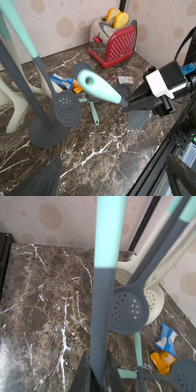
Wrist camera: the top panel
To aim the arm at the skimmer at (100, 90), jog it 1.5 cm left and 4.0 cm up.
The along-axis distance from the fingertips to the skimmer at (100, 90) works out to 5.0 cm.
